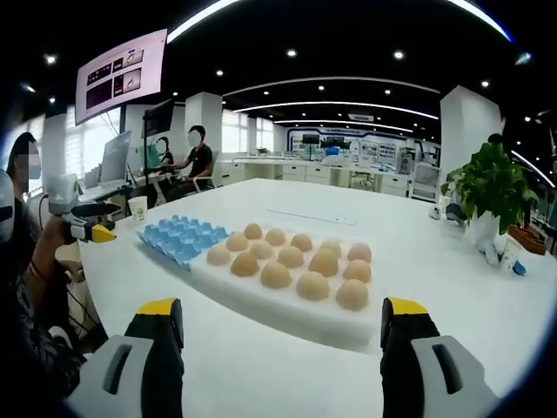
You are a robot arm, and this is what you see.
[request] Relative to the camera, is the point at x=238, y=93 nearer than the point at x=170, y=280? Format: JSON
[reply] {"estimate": false}
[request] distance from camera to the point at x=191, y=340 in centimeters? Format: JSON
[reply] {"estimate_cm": 16.5}
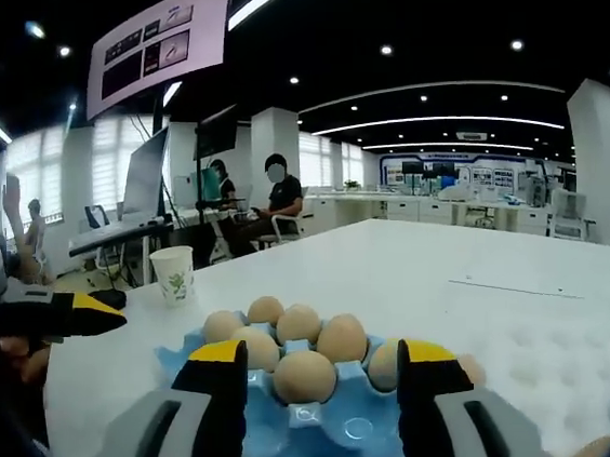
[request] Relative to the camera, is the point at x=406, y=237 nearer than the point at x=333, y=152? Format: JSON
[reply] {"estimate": true}
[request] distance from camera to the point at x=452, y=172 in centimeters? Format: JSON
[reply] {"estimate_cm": 451.5}
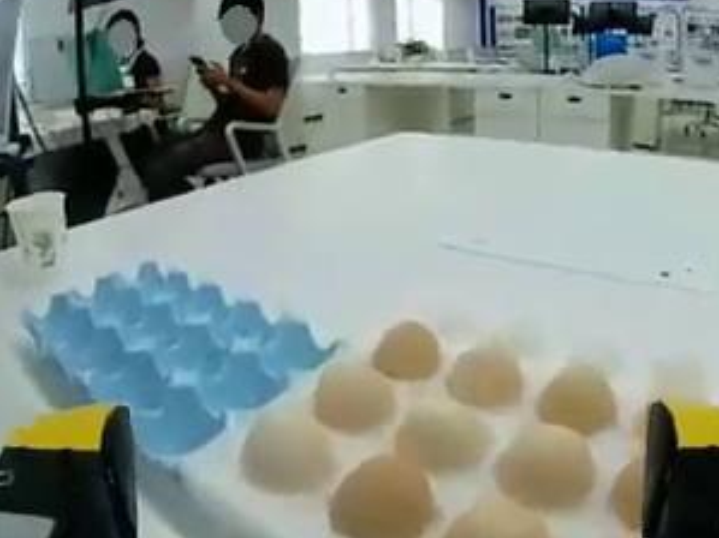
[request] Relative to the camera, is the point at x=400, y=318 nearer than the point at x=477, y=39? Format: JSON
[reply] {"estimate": true}
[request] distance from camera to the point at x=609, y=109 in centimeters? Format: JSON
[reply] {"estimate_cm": 233.1}
